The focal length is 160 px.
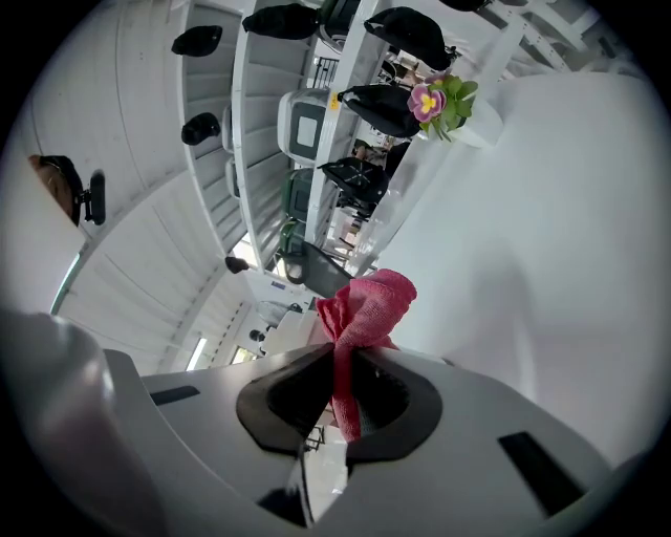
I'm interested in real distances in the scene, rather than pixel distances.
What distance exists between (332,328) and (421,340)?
0.19 metres

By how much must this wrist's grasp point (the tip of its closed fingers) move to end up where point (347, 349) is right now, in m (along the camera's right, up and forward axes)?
(0.010, 0.001, -0.011)

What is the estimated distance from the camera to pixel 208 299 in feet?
7.54

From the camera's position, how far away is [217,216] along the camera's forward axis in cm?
106.7

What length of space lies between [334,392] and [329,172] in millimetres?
633

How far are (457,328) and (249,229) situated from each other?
1.17m

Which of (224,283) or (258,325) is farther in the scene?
(258,325)

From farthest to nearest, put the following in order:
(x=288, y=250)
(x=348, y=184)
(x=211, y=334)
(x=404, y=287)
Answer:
(x=211, y=334) → (x=288, y=250) → (x=348, y=184) → (x=404, y=287)

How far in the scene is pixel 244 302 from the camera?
4088 millimetres

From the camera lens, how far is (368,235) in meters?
1.13

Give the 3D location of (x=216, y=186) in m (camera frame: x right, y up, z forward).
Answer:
(-0.953, 0.615, 0.925)

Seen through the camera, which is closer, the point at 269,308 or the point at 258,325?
the point at 269,308

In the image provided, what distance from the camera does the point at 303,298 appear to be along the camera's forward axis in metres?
4.71

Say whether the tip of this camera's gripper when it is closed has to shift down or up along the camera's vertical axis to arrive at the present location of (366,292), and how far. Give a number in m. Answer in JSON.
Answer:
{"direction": "up", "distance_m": 0.037}

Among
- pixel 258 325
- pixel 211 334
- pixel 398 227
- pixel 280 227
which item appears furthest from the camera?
pixel 258 325

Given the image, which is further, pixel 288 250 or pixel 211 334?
pixel 211 334

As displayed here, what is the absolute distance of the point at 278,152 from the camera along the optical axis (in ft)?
2.92

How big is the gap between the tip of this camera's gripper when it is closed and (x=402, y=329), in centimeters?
22.6

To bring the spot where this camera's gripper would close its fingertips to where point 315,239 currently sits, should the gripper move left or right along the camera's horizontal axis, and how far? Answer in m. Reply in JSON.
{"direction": "left", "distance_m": 0.171}

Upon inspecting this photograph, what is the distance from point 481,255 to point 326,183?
2.154 feet

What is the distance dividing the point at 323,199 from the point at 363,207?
3.252ft

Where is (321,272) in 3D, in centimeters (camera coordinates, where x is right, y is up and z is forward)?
(-12.5, -2.3, 89.0)

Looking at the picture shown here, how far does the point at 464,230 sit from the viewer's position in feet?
0.69

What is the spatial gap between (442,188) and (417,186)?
27.4 centimetres

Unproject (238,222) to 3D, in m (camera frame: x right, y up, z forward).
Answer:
(-1.054, 0.455, 1.393)

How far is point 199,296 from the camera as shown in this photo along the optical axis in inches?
87.83

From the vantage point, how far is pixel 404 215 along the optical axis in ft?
2.11
